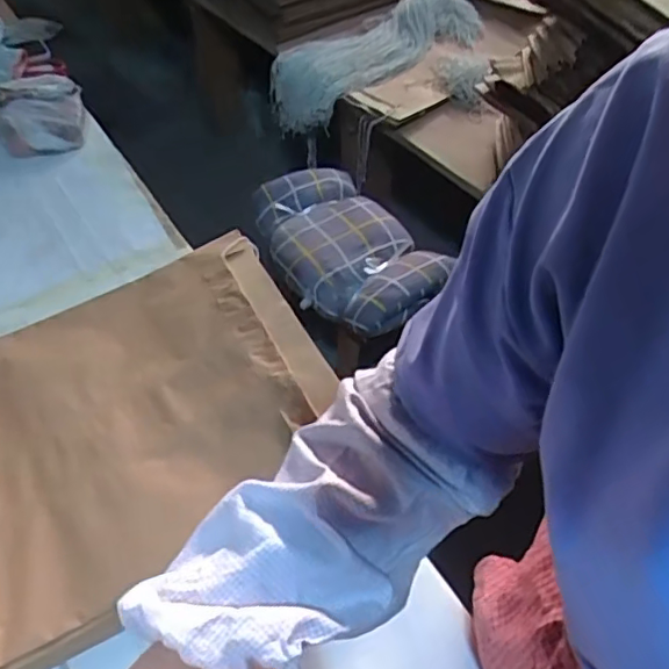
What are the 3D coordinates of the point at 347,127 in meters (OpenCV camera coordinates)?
(0.030, -0.466, 1.492)

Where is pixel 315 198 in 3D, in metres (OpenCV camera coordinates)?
(-0.039, -0.274, 1.334)

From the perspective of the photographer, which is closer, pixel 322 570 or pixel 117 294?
pixel 322 570

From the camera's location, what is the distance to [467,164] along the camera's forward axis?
1413 mm

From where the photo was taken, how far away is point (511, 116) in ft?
4.352

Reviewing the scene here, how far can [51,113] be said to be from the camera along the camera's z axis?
1105 millimetres

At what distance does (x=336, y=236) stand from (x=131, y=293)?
523mm

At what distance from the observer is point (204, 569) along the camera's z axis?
1.216ft

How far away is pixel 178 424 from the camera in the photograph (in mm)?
709

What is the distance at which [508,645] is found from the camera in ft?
1.572

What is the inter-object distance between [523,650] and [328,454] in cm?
20.1

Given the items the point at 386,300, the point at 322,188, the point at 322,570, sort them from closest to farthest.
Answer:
the point at 322,570, the point at 386,300, the point at 322,188

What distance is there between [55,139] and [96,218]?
0.188 m

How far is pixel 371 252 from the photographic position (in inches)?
48.41

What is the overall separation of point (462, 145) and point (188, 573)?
1241 millimetres

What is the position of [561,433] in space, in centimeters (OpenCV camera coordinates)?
(9.6, 4.2, 27.9)

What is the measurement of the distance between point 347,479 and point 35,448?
42.9 centimetres

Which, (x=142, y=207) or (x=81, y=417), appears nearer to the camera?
(x=81, y=417)

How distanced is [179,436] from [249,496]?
0.334 m

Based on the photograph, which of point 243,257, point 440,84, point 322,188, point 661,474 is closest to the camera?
point 661,474

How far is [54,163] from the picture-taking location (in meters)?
1.085

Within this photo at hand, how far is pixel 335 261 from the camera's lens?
1228 millimetres

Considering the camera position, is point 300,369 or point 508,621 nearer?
point 508,621
